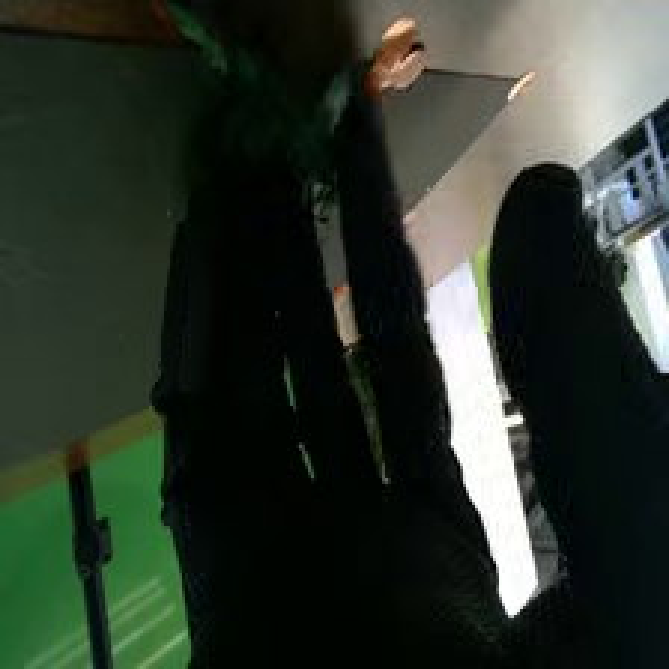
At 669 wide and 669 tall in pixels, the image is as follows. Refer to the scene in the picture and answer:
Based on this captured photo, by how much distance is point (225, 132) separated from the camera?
0.346ft

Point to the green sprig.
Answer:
[327, 126]

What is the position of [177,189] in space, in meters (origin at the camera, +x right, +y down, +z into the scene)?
(-0.055, -0.028, 0.116)

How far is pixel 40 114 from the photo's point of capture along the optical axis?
0.08 meters

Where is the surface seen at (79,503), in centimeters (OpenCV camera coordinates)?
(-31.0, 11.6, 40.1)

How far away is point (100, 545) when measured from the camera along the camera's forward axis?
0.40 metres

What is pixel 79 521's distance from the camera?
39.9cm

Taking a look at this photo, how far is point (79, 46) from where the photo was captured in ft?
0.24

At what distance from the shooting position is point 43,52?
71 mm

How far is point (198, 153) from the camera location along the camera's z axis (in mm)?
104

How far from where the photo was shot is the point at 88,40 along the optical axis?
0.07m
